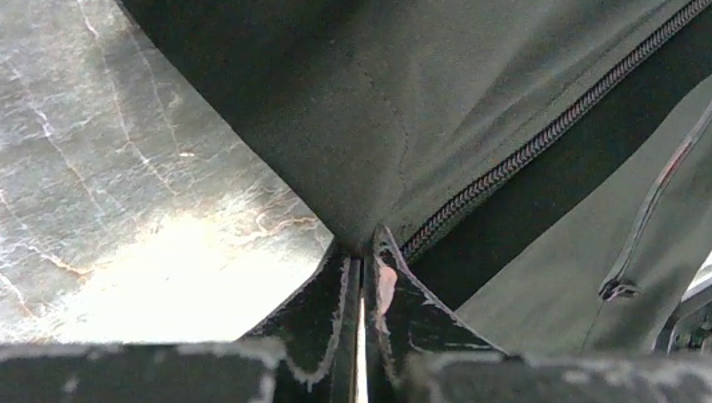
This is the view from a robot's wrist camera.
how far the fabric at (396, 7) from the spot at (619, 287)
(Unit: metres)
Roughly 0.256 m in a straight line.
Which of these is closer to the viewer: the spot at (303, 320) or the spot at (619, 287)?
The spot at (303, 320), by the look of it.
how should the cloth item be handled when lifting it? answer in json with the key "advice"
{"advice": "pinch a fold of the cloth firmly, lift slowly, and keep the zip from snagging"}
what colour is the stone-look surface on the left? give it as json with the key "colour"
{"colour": "grey"}
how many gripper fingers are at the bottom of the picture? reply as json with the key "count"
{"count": 2}
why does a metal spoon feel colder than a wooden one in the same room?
metal conducts heat away from your hand faster than wood does.
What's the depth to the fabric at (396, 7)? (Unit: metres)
Close to 0.157 m.
